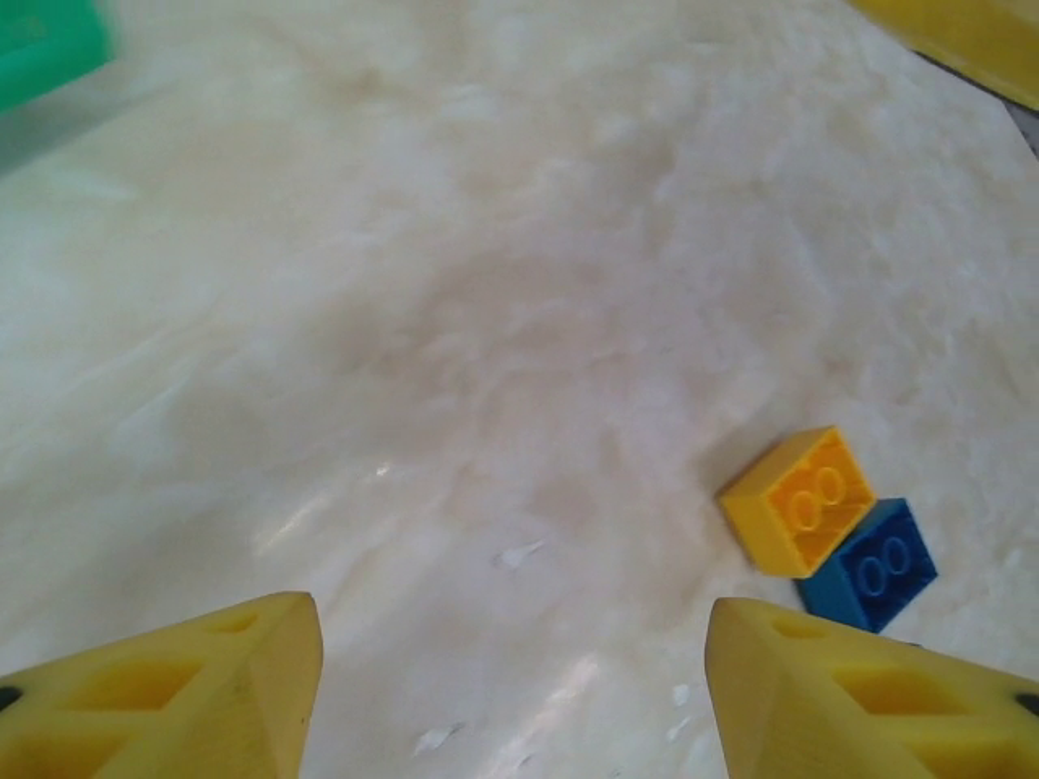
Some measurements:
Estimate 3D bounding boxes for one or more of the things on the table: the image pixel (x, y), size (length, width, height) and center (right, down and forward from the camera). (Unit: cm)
yellow object: [799, 502], [5.1, 3.6, 2.4], [9.6, 3.9, 22.7] cm

